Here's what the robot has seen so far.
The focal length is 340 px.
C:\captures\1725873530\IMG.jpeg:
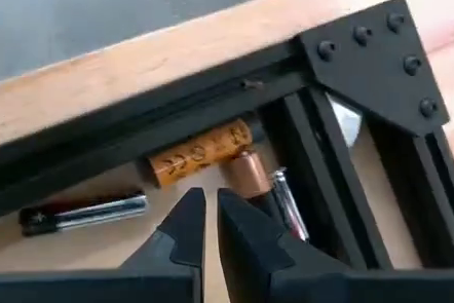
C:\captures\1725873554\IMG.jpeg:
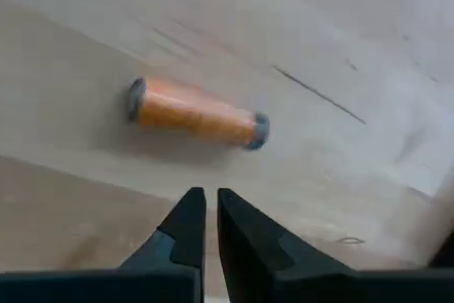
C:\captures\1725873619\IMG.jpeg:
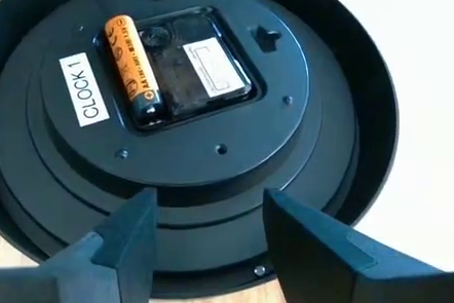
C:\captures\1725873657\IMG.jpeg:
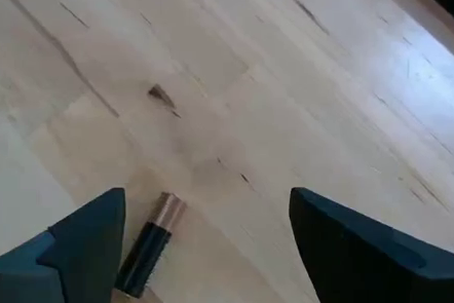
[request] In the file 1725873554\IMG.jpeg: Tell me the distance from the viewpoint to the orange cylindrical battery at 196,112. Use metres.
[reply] 0.120
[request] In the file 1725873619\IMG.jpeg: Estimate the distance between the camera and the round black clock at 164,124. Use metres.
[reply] 0.144
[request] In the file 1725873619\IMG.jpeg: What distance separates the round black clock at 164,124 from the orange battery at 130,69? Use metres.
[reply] 0.031
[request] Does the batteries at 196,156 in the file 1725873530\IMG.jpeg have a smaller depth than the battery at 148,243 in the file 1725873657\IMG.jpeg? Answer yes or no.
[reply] yes
